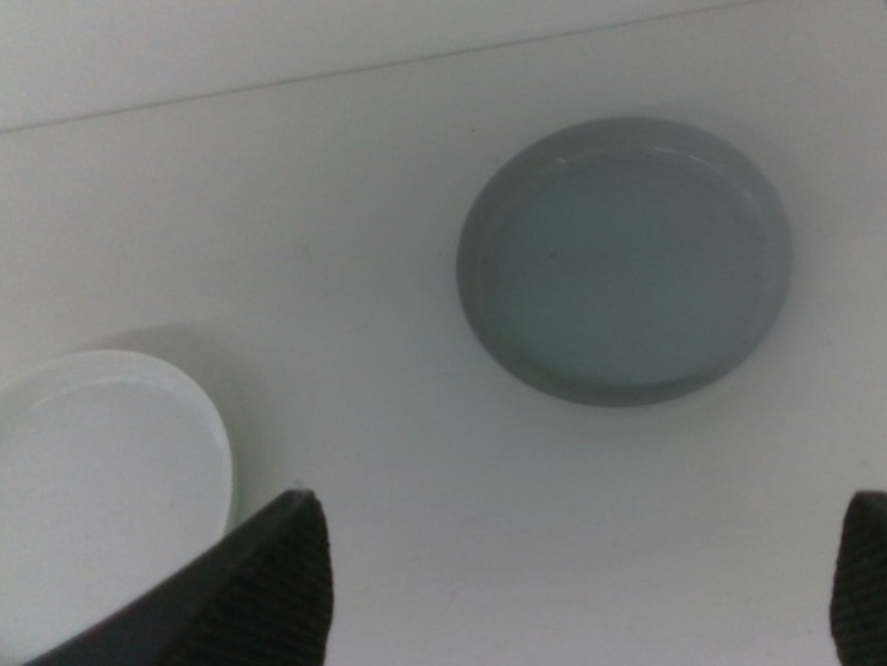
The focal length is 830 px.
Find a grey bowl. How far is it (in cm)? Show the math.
Location: (623, 248)
Endpoints: (458, 278), (787, 245)
Size in the image = sqrt((787 - 458)^2 + (278 - 245)^2) = 331 px
Physical size: about 18.9 cm
Distance from the camera = focal length * physical size / size in the image = 830 * 18.9 / 331 = 47.4 cm
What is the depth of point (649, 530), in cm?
42.4
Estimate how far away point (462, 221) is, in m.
0.53
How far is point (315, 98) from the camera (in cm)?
58.4
